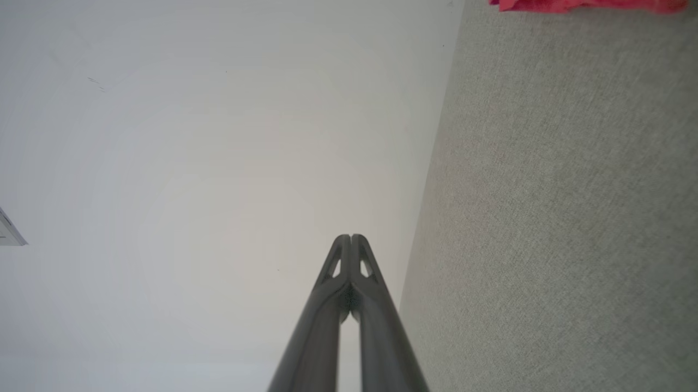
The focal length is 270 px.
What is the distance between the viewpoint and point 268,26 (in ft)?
1.599

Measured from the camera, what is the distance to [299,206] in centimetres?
64.1

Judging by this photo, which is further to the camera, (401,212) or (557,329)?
(401,212)

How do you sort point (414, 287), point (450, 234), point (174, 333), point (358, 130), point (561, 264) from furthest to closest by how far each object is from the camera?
point (174, 333)
point (358, 130)
point (414, 287)
point (450, 234)
point (561, 264)

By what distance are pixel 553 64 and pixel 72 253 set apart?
38.85 inches

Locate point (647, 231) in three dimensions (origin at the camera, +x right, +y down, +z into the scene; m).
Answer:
(0.128, 0.016, 0.109)

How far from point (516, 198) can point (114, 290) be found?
100.5 centimetres

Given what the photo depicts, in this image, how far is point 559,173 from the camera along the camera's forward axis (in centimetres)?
15.5

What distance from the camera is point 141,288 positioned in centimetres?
74.6

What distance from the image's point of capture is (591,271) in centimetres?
13.5

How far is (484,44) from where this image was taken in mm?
241

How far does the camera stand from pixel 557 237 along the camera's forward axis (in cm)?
15.7

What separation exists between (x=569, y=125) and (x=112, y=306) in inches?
43.19

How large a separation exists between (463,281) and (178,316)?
911mm

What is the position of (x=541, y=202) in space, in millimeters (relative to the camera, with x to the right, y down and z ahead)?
(122, 5, 168)

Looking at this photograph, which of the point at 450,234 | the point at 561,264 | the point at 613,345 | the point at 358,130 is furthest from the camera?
the point at 358,130

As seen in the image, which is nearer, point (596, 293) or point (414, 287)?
point (596, 293)

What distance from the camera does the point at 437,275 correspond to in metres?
0.342

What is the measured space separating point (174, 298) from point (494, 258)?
0.899 m

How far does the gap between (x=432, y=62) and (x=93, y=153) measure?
740mm

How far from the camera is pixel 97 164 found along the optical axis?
579mm

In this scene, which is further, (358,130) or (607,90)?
(358,130)

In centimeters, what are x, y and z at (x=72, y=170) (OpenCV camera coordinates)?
(-61.9, -5.3, 58.1)
